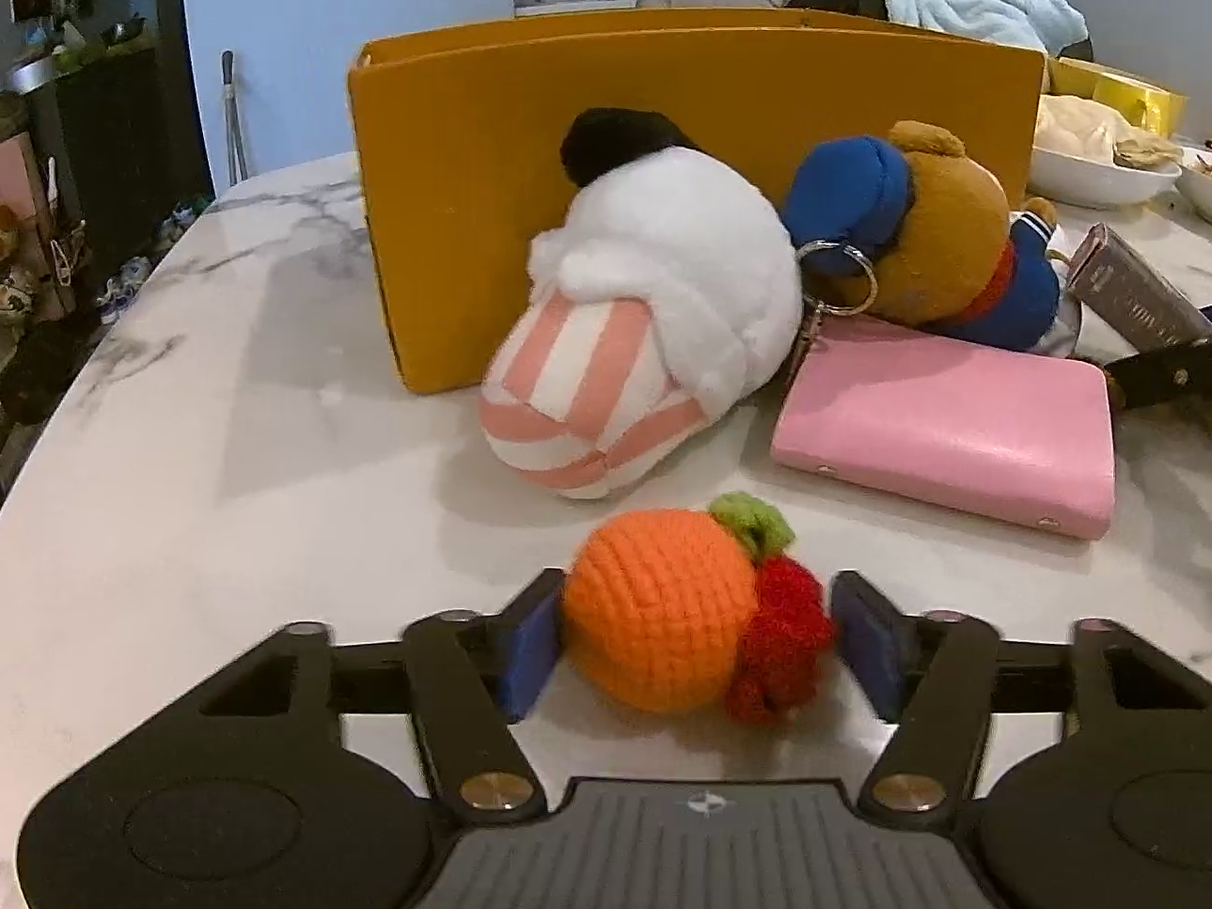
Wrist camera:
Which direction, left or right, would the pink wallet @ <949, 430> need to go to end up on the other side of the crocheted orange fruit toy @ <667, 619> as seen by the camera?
left
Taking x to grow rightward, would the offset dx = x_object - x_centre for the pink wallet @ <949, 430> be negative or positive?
positive
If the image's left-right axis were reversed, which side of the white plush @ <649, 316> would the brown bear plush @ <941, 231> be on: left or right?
left
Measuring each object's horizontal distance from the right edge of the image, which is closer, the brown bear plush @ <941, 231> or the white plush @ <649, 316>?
the brown bear plush
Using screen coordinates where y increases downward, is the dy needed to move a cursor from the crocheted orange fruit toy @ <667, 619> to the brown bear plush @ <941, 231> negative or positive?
negative
